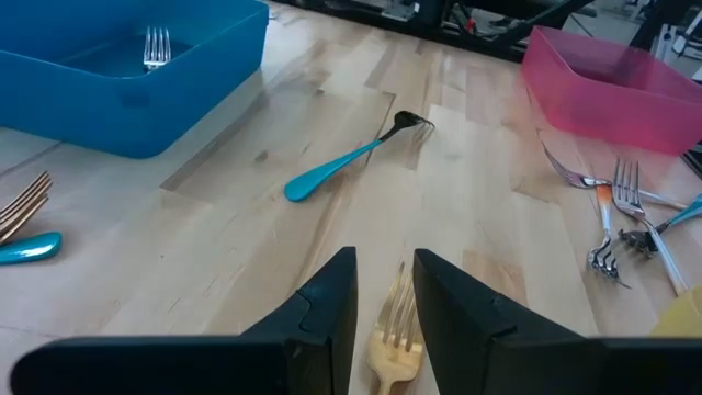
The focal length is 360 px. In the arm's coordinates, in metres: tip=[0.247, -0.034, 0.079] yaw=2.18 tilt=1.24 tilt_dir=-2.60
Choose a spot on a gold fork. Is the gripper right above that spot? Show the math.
Gold fork: pixel (396, 336)
Where the gripper would land: (337, 390)
Offset right in the picture ≈ 0.031 m
Offset up in the picture ≈ 0.028 m
Picture right, in the arm's axes = (cos(yaw), sin(yaw)) = (cos(2.18), sin(2.18)) = (-0.572, 0.820)
Picture up, in the arm's axes = (-sin(yaw), cos(yaw)) = (-0.820, -0.572)
Move = offset right · picture right + offset up · picture up = 0.031 · (-0.572, 0.820) + 0.028 · (-0.820, -0.572) = (-0.041, 0.009) m
Target = tip + move = (0.247, -0.034) + (-0.041, 0.009) = (0.206, -0.025) m
Distance to move = √((-0.041)² + 0.009²) = 0.042 m
Lined up (within 0.02 m)? 0.042 ≥ 0.02, so no
